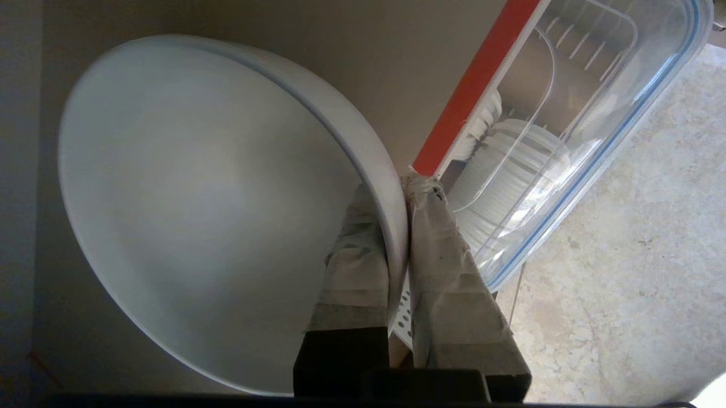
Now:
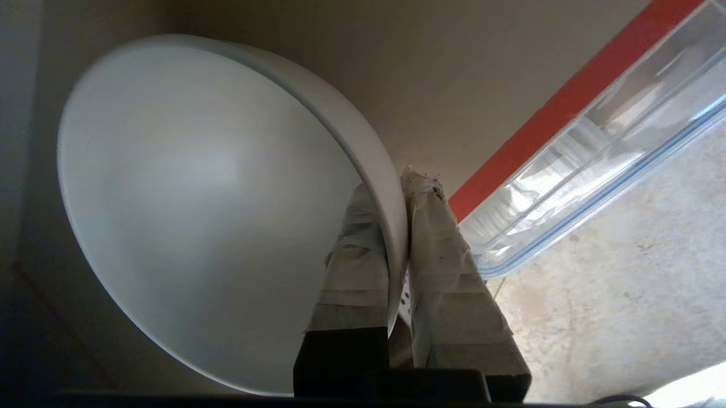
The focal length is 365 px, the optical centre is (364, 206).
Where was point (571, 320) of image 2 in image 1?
[593, 329]
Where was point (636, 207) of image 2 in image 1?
[627, 203]
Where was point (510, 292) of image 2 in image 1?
[524, 310]
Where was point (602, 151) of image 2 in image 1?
[559, 152]
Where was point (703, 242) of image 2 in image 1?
[701, 227]
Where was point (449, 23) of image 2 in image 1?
[361, 62]
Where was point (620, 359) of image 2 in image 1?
[654, 363]
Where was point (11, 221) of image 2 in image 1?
[24, 308]
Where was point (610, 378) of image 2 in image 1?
[648, 386]
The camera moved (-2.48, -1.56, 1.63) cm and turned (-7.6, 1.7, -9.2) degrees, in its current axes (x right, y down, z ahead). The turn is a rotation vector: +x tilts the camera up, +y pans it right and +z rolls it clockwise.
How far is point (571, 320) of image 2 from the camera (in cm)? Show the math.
In image 1: (593, 329)
Lens distortion: small
With the camera's turn undone = (593, 329) rotated by (7.6, -1.7, 9.2) degrees = (552, 307)
Parallax in x = 552 - 571 = -19 px
Pixels from centre = 552 - 364 = 188 px
Depth = (focal length * move right - pixels from centre * move ahead) / parallax = (365 * (-2.48) - 188 * 1.63) / (-19) = (-905.2 - 306.44) / (-19) = -1211.64 / (-19) = 63.8 cm
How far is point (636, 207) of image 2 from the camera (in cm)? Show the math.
In image 1: (627, 203)
Lens distortion: small
With the camera's turn undone = (627, 203) rotated by (7.6, -1.7, 9.2) degrees = (612, 196)
Parallax in x = 612 - 636 = -24 px
Pixels from centre = 612 - 364 = 248 px
Depth = (focal length * move right - pixels from centre * move ahead) / parallax = (365 * (-2.48) - 248 * 1.63) / (-24) = (-905.2 - 404.24) / (-24) = -1309.44 / (-24) = 54.6 cm
